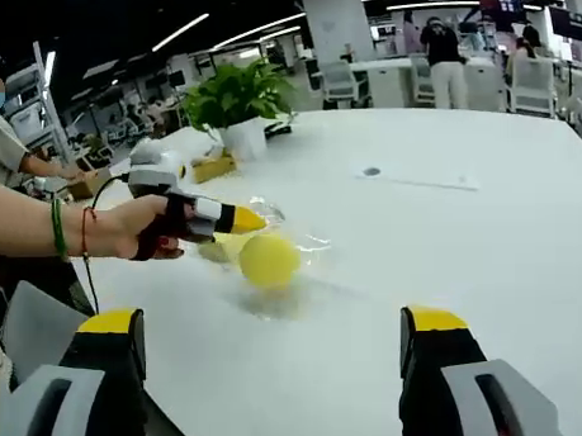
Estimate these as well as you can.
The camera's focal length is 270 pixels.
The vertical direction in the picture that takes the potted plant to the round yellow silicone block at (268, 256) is down.
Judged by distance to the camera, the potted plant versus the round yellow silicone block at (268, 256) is farther.
